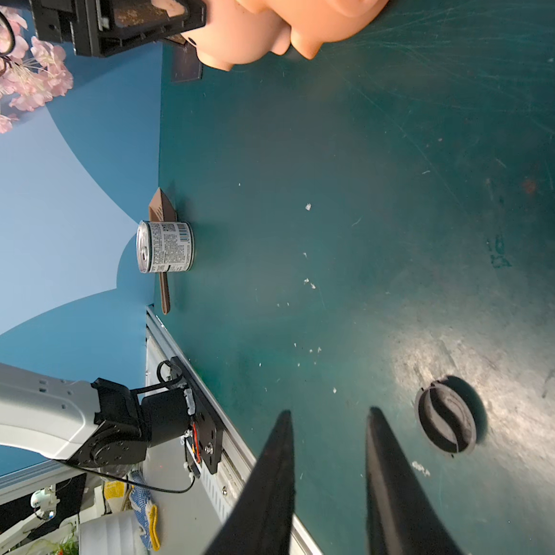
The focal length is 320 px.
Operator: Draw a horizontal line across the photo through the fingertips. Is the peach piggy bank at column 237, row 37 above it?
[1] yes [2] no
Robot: 1
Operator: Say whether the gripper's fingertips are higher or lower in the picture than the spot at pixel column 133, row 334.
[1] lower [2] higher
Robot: 1
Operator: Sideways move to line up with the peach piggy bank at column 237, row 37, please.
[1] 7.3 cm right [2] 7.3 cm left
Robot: 2
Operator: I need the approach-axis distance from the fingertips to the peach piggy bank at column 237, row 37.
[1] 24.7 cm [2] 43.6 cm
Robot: 1
